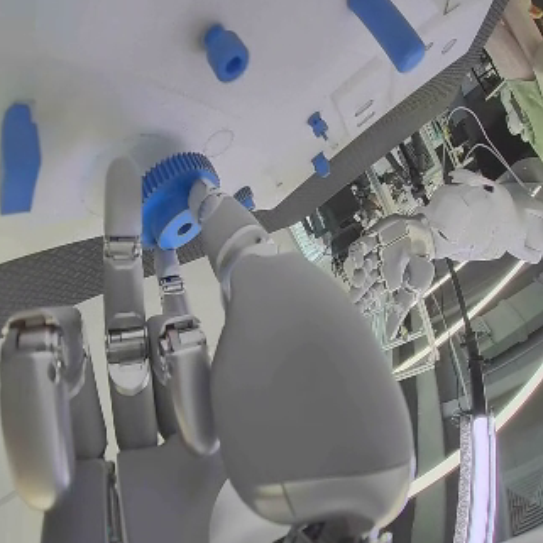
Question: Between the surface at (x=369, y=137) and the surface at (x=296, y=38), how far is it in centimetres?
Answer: About 33.8 centimetres.

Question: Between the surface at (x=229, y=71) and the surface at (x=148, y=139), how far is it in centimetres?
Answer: About 6.7 centimetres.

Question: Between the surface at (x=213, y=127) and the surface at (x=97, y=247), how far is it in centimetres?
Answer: About 14.0 centimetres.

